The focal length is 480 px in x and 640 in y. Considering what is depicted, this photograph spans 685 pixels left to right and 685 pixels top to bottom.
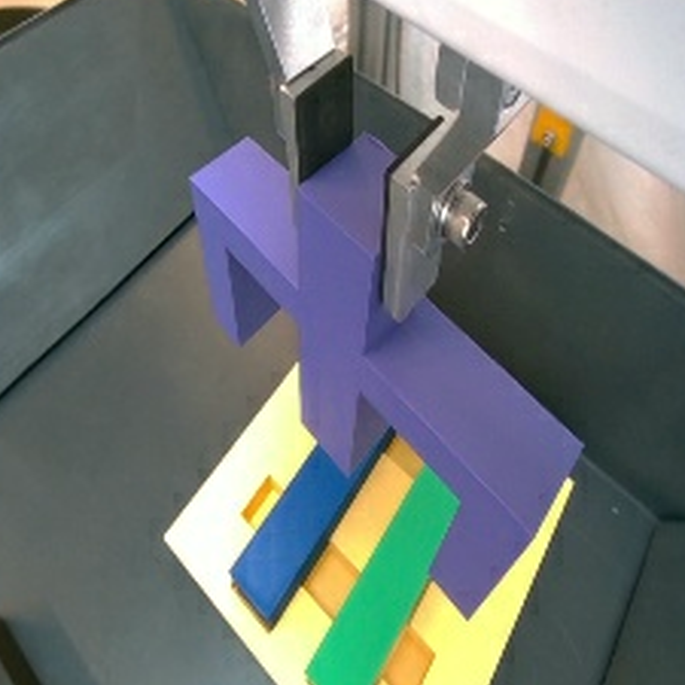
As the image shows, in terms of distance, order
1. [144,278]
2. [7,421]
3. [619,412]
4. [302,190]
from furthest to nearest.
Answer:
[144,278]
[7,421]
[619,412]
[302,190]

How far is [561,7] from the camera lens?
6.1 centimetres

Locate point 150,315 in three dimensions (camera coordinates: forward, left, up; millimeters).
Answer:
(508, 207, 22)

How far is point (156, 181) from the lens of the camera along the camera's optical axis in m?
0.543

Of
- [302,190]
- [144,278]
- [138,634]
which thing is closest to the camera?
[302,190]

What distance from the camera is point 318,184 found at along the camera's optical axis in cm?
13.6

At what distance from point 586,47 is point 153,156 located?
55.7 centimetres

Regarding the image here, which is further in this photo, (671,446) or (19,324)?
(19,324)

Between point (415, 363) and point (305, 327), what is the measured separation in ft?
0.133

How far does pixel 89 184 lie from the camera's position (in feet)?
1.660

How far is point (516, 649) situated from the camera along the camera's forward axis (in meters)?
0.376

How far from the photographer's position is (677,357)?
36.3 centimetres

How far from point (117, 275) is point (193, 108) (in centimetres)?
17.8

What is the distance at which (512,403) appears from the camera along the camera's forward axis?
14.4 centimetres

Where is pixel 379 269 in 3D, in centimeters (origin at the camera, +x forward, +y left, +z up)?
(12.8, -1.0, 1.5)

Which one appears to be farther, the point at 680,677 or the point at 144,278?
the point at 144,278

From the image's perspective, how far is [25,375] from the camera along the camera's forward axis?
0.473m

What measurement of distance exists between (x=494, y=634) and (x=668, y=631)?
0.457ft

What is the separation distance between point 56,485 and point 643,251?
55.8 cm

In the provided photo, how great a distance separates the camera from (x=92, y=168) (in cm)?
50.8

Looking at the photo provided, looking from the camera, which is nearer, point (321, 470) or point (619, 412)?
point (321, 470)

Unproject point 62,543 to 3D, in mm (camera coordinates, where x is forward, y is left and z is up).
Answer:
(403, 242, -131)

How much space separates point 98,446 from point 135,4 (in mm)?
375
